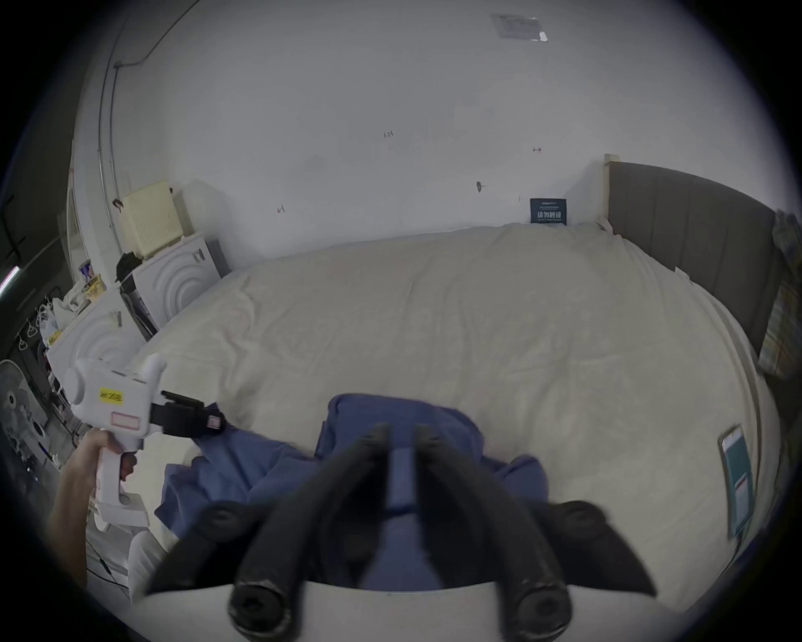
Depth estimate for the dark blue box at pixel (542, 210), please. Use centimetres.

83.7 centimeters

